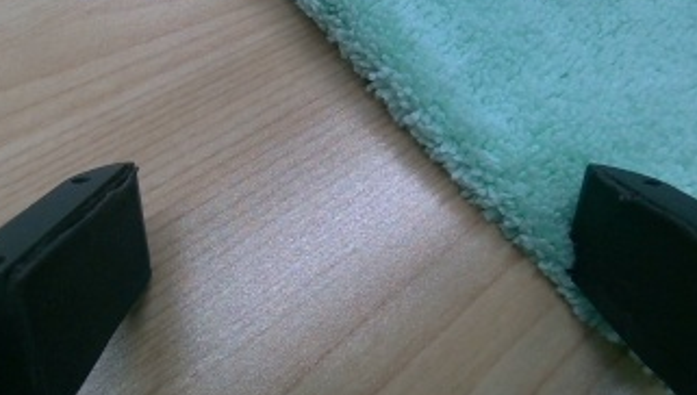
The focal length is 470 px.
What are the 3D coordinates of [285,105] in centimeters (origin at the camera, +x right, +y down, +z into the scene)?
(-1.5, -2.2, 11.4)

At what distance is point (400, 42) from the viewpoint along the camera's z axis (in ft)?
0.358

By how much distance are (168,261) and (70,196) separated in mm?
29

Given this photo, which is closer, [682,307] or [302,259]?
[682,307]

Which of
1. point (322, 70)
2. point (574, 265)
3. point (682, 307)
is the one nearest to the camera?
point (682, 307)

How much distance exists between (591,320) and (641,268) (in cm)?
2.5

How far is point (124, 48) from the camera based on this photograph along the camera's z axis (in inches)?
4.65

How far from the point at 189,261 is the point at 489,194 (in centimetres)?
6.5

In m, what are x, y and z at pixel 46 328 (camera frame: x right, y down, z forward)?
(-0.040, 0.018, 0.061)

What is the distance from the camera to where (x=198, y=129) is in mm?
110

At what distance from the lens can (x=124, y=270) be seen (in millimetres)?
79

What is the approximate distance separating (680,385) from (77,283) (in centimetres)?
9.0

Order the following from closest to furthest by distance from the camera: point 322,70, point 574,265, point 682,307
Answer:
point 682,307, point 574,265, point 322,70

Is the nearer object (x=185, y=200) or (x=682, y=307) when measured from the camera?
(x=682, y=307)

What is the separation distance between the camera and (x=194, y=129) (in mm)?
110

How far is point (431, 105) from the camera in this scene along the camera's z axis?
0.105m

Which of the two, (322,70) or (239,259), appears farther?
(322,70)

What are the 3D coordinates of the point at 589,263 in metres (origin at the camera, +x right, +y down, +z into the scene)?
(0.043, 0.012, 0.087)

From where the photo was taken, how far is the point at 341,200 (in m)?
0.105

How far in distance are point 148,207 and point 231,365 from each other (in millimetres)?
39

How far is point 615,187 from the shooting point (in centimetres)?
8.1

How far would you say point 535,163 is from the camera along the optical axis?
0.324 ft

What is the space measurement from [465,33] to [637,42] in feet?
0.139
